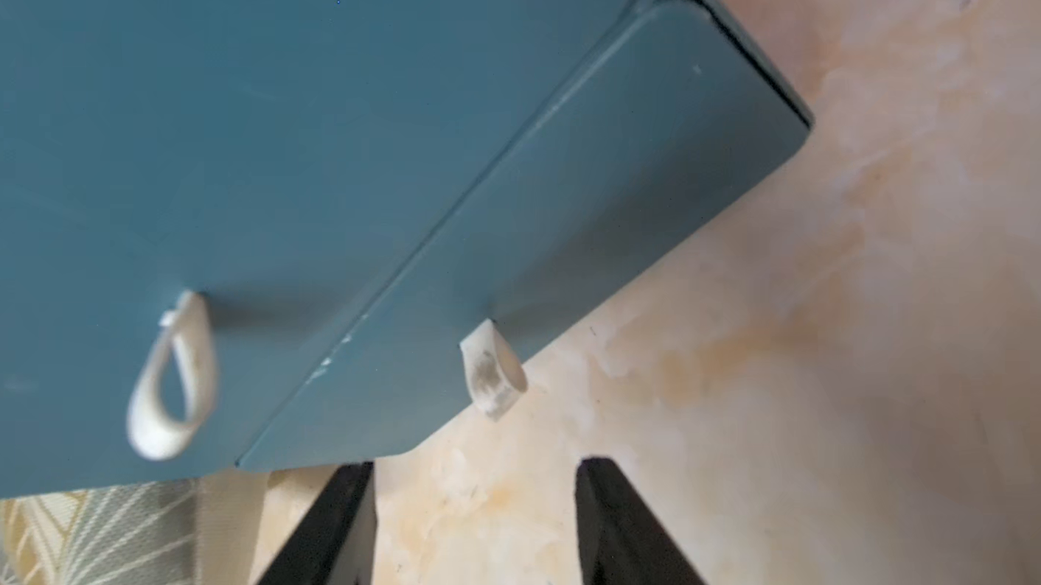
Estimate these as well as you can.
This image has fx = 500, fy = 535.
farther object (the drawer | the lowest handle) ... The lowest handle.
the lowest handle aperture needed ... 15 mm.
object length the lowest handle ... 22 mm.
